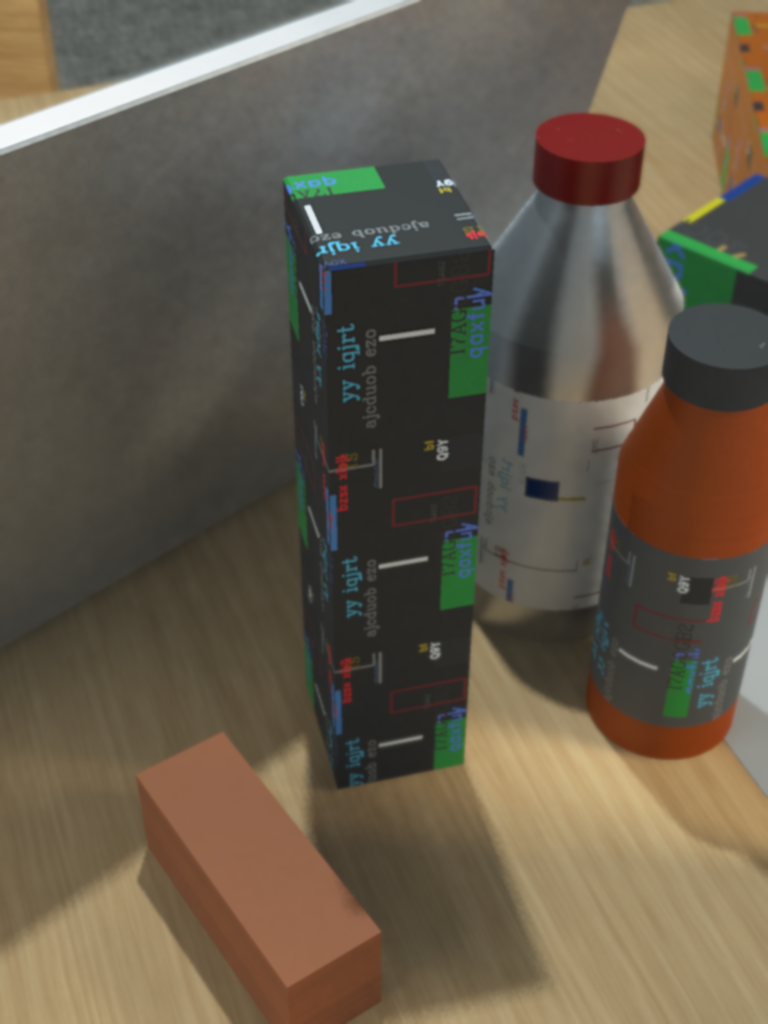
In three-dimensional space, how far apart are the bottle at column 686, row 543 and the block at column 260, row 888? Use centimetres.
14
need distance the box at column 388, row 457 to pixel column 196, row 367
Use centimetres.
11
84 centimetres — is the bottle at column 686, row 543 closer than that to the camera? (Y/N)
Y
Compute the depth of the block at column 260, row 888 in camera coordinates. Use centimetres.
37
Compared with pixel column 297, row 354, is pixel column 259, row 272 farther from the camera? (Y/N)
Y
